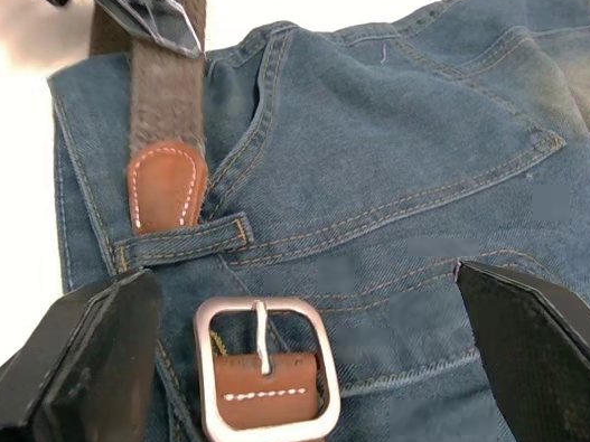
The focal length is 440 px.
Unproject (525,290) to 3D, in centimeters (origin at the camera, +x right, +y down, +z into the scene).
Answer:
(4.0, 1.2, 7.8)

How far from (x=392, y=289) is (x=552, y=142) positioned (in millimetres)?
159

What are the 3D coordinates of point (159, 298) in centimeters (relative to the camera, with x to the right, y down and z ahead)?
(-3.1, 1.8, 9.9)

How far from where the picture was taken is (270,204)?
0.641 feet

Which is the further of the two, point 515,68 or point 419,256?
point 515,68

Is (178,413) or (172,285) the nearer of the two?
(178,413)

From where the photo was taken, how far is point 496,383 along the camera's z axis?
8.6 cm

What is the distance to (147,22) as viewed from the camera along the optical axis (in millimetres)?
194

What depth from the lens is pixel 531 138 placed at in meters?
0.264

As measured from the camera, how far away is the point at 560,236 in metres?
0.213

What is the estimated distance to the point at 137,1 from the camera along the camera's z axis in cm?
19.0

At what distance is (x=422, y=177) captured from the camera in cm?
23.1

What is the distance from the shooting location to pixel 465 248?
0.197 m

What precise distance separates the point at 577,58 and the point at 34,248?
391 mm

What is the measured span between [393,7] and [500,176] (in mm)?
208

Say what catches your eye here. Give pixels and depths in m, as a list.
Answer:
- buckle [265, 370]: 0.117 m

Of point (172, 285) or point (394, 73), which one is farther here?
point (394, 73)

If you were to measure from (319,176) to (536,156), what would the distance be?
0.132 m
